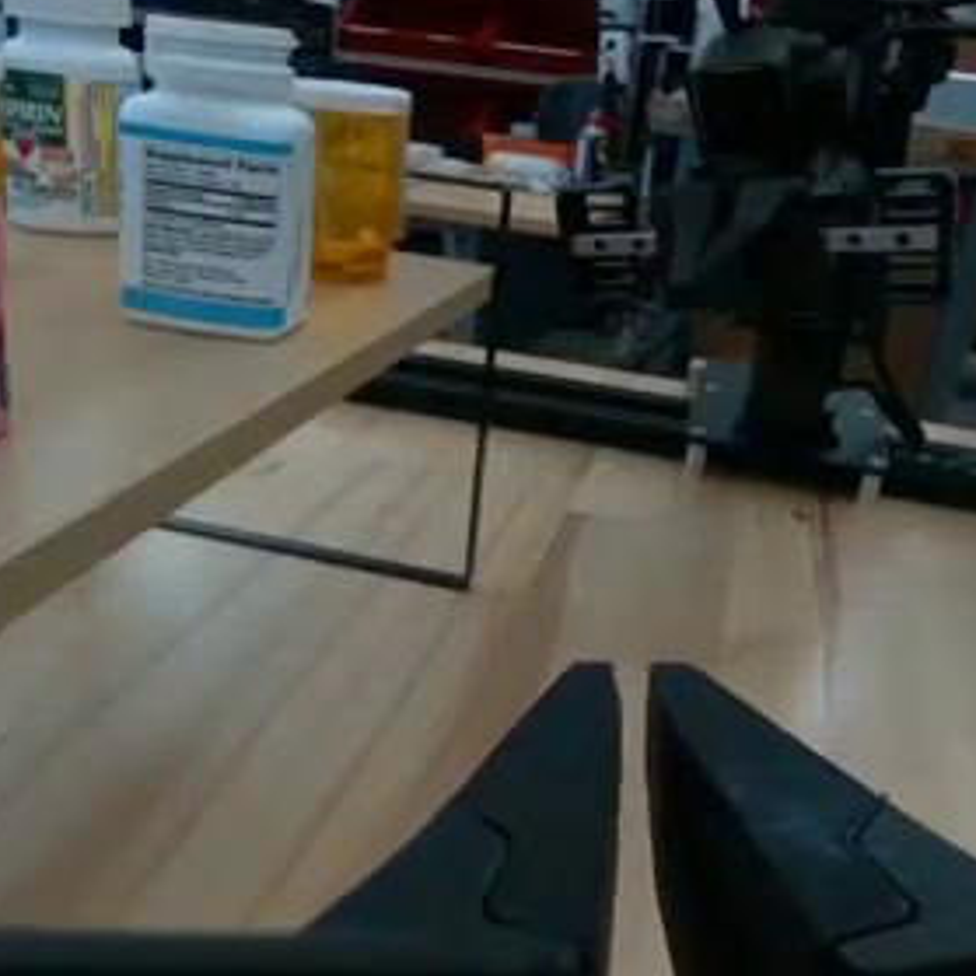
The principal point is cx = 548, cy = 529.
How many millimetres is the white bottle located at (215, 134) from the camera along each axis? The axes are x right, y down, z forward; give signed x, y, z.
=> -88, -105, 302
